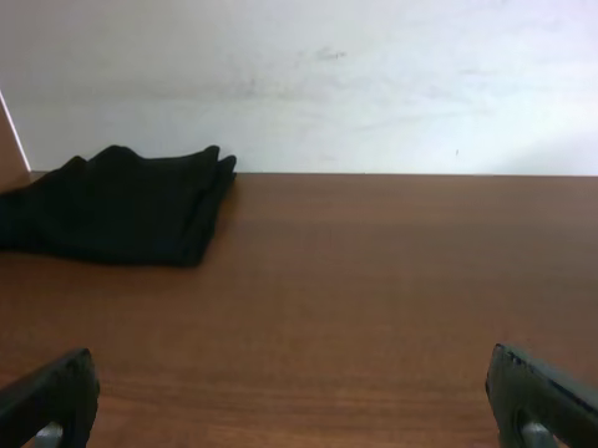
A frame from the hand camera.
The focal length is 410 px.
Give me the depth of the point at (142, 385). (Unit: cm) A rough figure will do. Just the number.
30
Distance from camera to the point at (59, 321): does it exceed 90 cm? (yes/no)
No.
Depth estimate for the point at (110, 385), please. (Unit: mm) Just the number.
301
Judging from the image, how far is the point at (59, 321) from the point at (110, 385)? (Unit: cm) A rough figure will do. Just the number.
10
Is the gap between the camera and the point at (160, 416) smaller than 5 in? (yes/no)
No.
